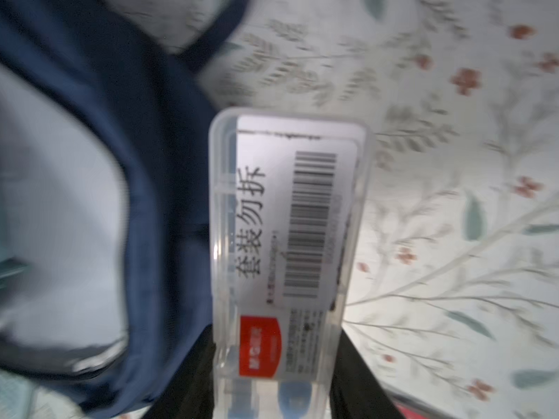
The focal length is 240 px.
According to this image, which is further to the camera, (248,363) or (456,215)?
(456,215)

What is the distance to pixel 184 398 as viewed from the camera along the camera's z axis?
0.202 feet

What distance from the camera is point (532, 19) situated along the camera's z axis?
0.155 m

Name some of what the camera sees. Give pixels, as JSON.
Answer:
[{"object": "small clear box", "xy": [288, 231]}]

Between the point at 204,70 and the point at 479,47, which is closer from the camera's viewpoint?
the point at 479,47

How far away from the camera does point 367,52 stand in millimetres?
182

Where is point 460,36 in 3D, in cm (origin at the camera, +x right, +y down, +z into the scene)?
(12.8, -11.5, 16.6)

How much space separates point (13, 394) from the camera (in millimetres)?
332

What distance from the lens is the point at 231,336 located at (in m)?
0.077

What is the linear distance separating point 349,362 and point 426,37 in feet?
0.682

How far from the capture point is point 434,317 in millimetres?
185

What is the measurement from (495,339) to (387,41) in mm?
221

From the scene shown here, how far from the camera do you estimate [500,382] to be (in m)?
0.176

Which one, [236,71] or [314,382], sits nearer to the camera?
[314,382]

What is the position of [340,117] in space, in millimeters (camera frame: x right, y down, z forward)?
(49, -71, 190)

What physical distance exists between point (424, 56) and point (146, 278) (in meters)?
0.238

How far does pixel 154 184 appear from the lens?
130 mm
